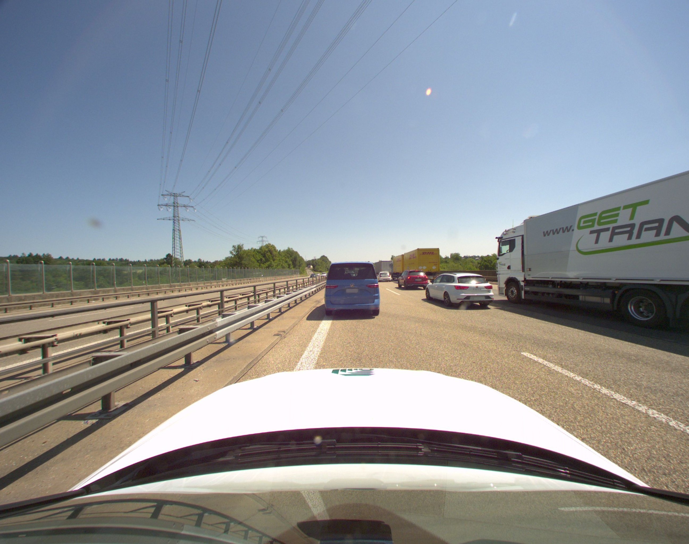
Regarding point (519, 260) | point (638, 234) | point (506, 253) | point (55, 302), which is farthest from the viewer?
point (55, 302)

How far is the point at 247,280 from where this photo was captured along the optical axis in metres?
59.8

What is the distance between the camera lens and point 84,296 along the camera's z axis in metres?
23.2

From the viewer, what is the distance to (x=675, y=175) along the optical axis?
19.2 feet

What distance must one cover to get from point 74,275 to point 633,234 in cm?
3512

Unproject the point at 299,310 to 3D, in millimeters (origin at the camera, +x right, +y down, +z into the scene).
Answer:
(-1891, 1502, 9800)

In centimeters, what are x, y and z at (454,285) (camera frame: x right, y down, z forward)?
(429, 63, 1054)

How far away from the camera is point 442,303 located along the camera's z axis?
1198cm

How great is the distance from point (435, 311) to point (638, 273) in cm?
535

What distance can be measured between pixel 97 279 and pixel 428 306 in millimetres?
30482

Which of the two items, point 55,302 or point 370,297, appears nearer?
point 370,297

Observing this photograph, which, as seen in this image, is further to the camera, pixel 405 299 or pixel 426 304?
pixel 405 299

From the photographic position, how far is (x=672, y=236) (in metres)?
5.95

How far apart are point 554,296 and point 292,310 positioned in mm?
9611

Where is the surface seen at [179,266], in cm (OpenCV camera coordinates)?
(-2405, -52, 3647)

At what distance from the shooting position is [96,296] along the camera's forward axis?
23025 mm

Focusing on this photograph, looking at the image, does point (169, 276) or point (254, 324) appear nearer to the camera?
point (254, 324)

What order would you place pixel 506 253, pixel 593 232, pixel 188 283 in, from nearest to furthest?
pixel 593 232 < pixel 506 253 < pixel 188 283

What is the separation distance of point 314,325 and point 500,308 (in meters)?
7.51

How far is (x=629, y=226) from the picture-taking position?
687 cm

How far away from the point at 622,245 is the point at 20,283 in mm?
33725

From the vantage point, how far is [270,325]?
23.0 ft

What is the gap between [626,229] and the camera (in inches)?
274
